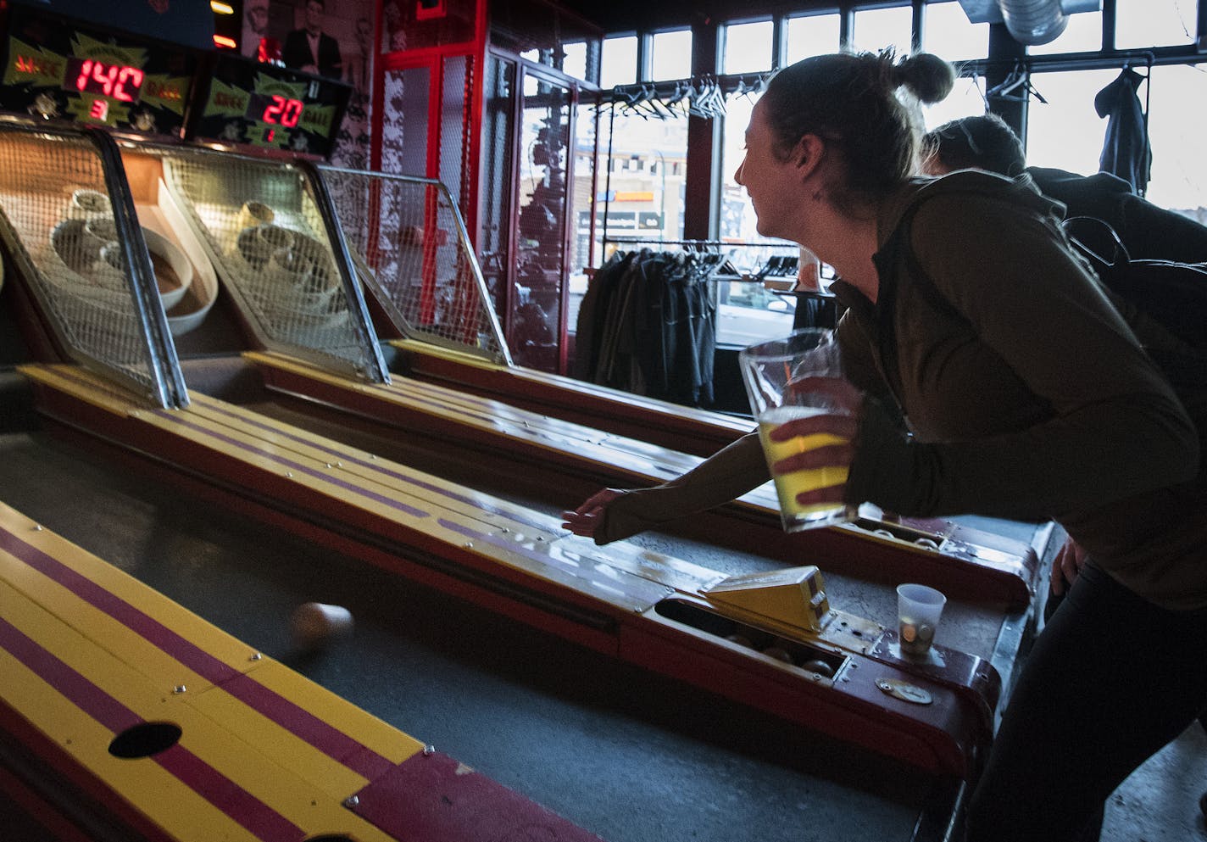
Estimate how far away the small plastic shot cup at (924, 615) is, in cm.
193.5
